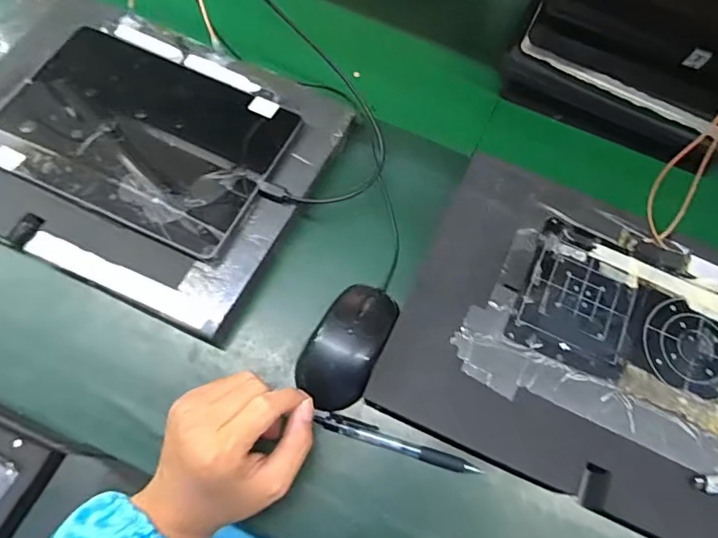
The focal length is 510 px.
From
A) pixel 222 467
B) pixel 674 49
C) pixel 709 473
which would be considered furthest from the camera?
pixel 674 49

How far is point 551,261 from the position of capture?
1.483ft

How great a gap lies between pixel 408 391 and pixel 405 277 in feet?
0.34

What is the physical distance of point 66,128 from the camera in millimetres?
492

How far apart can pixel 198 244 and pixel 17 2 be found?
358 mm

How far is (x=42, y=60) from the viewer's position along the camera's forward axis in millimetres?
526

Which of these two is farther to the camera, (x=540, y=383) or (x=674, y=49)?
(x=674, y=49)

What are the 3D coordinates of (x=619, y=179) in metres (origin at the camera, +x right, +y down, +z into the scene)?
(0.283, -0.097, 0.520)

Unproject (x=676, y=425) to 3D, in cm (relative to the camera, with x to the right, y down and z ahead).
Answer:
(26.0, 12.8, 39.4)

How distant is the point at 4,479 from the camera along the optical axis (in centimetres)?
52.0

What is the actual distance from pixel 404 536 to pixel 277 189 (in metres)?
0.31

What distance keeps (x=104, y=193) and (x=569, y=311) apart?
0.42 m

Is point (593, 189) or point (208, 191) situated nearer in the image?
point (208, 191)

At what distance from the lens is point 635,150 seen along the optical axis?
1.629 feet

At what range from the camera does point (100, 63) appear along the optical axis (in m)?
0.52

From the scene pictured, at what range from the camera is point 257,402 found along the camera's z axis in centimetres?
35.9

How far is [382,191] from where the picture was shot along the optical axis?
50.4 centimetres

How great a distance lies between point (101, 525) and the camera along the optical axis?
366mm

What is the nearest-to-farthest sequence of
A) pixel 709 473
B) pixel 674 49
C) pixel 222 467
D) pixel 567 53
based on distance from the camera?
pixel 222 467
pixel 709 473
pixel 674 49
pixel 567 53

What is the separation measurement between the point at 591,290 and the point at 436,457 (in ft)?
0.66

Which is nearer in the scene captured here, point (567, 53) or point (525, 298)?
point (525, 298)

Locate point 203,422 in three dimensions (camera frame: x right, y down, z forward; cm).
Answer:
(-10.1, 10.1, 35.4)

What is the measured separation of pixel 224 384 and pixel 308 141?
0.24 metres
